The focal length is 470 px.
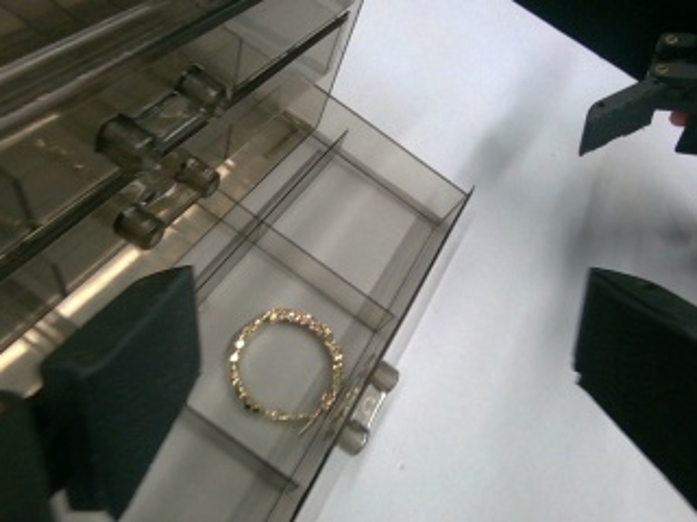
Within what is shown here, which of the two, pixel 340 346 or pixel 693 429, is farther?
pixel 340 346

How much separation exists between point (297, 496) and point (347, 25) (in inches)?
7.19

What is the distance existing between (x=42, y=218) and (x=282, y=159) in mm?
140

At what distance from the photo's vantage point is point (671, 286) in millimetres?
283

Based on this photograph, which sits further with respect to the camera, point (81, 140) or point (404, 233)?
point (404, 233)

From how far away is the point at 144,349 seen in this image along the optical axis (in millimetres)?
70

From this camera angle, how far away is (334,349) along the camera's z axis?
0.189 metres

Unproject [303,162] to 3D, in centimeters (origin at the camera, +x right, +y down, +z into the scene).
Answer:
(-2.2, -4.9, 23.6)

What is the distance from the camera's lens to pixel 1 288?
0.103 metres

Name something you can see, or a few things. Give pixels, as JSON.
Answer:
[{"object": "gold bracelet", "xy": [286, 364]}, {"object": "open drawer", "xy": [436, 233]}]

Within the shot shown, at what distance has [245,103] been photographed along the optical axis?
15.8cm

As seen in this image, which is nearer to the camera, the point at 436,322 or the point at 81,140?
the point at 81,140

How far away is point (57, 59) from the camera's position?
85 mm

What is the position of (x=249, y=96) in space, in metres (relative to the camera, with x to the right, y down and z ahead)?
(-0.033, -0.055, 0.158)

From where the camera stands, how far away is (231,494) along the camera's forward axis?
154mm

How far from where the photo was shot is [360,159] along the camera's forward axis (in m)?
0.247

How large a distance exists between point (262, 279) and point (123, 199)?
7.9 centimetres
